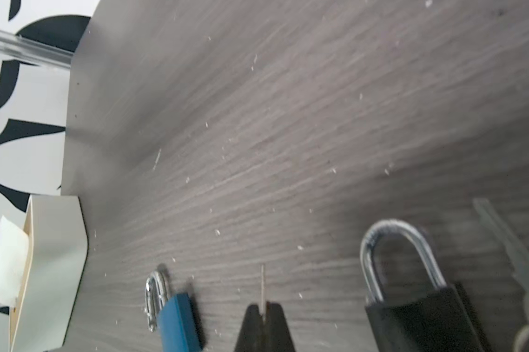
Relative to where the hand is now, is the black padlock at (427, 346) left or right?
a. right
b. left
a.
